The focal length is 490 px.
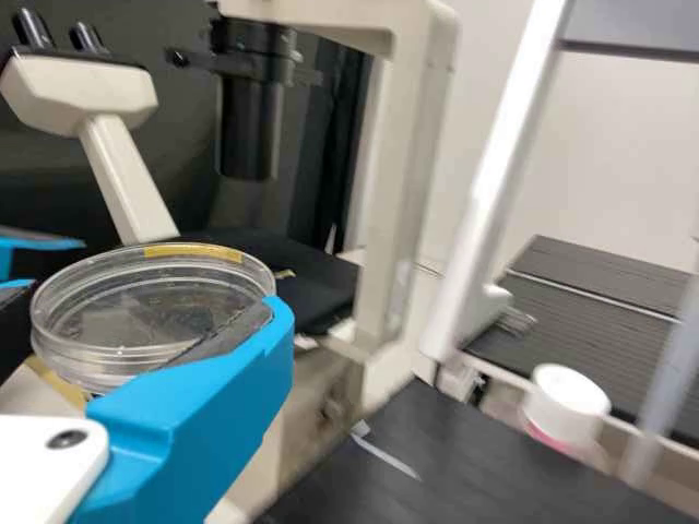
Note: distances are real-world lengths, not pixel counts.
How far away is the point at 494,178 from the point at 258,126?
0.17 metres

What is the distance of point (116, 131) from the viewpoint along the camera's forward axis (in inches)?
18.09

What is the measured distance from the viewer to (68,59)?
0.44m

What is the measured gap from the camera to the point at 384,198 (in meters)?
0.29

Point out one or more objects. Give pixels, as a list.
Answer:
- clear petri dish [147,311]

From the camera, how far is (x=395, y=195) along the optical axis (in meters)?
0.28

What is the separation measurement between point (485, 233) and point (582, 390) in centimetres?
12.0

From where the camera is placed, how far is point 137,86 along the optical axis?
48.8 centimetres

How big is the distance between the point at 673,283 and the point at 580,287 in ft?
0.55

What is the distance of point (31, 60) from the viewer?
1.345 feet

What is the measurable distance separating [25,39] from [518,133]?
0.42 metres

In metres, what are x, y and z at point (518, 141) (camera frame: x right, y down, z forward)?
(0.120, -0.085, 0.351)

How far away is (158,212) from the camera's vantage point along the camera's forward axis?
18.15 inches

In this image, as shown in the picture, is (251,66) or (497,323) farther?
(497,323)

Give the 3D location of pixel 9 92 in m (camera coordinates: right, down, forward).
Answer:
(-0.290, -0.144, 0.420)

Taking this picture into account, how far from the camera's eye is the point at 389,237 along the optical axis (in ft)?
0.97

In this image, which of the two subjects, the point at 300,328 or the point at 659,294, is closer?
the point at 300,328
